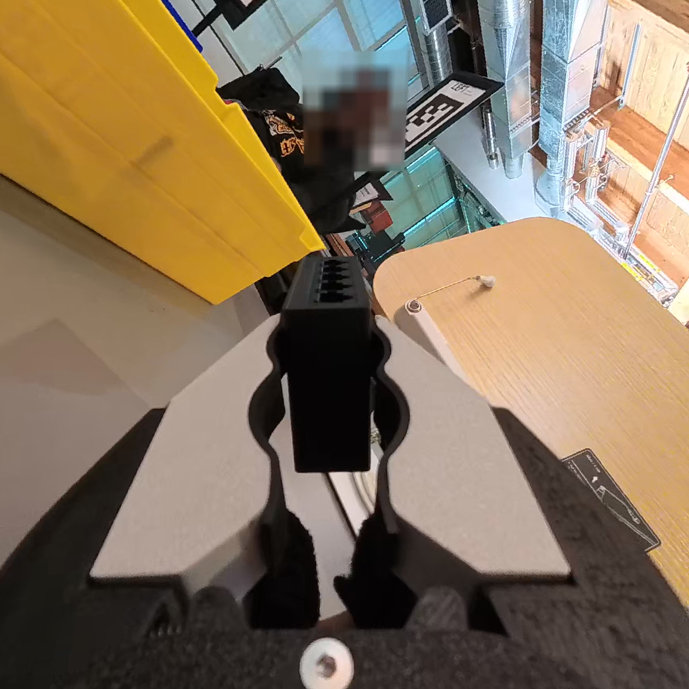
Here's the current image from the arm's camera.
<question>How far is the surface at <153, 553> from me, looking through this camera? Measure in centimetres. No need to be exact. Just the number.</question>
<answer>6</answer>
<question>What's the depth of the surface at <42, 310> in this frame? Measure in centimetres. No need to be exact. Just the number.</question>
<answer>19</answer>
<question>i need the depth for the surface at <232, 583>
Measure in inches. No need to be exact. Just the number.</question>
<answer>3</answer>
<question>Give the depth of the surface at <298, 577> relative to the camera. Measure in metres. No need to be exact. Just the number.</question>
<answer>0.23</answer>
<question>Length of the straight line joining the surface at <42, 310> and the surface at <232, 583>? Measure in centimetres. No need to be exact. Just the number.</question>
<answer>17</answer>
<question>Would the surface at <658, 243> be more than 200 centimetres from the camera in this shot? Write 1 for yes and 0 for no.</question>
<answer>1</answer>
